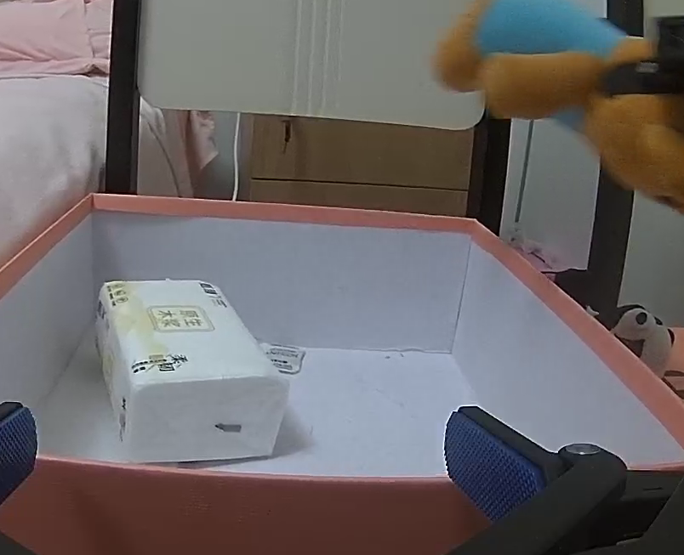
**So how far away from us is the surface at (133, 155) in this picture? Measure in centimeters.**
about 49.9 cm

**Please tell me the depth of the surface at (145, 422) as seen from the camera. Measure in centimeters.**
about 31.8 cm

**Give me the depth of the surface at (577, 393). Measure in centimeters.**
about 31.3 cm

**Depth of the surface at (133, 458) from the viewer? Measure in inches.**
about 12.8 in

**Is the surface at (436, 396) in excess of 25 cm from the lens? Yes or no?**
yes

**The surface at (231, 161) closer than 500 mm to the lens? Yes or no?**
no

